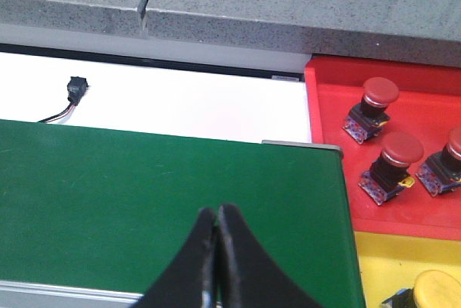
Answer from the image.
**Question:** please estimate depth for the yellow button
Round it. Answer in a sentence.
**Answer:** The photo places the yellow button at a depth of 11 in.

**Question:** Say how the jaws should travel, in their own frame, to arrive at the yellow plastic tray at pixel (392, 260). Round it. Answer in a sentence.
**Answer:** For the jaws to reach the yellow plastic tray, they need to travel 7 in to the right, 7 in down and 8 in forward.

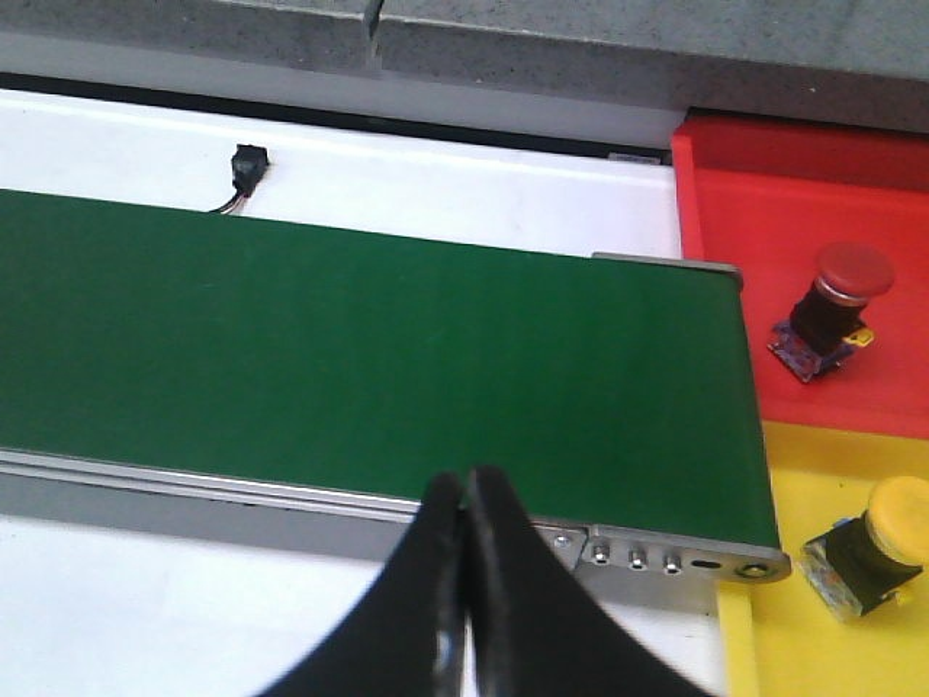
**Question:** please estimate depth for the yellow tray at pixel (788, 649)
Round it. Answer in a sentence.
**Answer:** The photo places the yellow tray at a depth of 13 in.

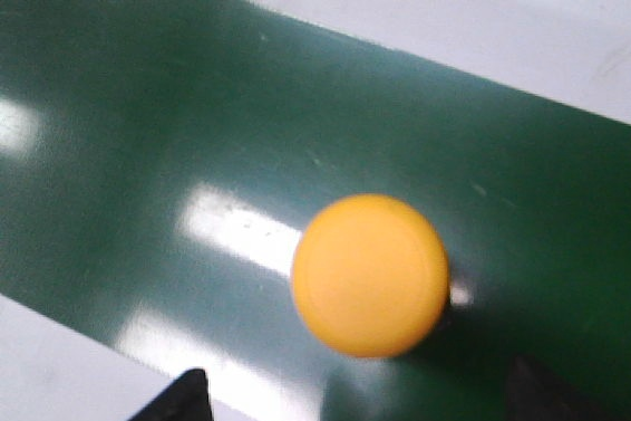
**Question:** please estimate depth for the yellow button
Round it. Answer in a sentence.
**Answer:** The photo places the yellow button at a depth of 5 in.

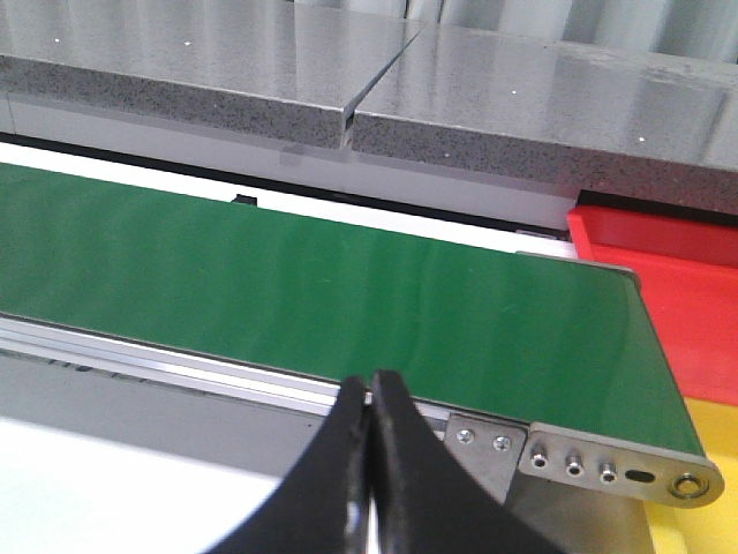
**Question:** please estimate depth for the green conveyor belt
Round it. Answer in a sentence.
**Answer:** The photo places the green conveyor belt at a depth of 12 in.

